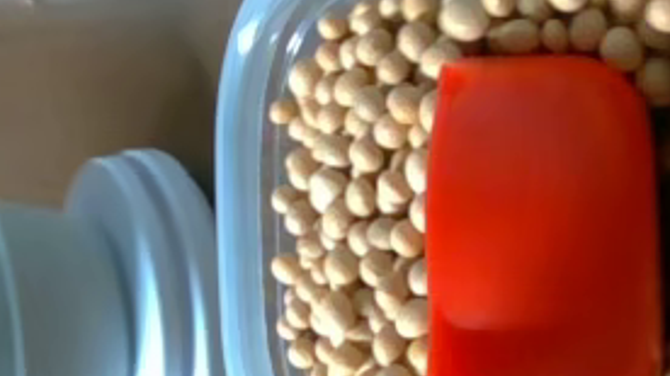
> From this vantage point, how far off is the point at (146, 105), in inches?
16.4 inches
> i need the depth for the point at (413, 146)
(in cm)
14.7 centimeters
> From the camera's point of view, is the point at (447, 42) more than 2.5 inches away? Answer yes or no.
yes
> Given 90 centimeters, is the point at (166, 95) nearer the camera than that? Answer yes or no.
yes
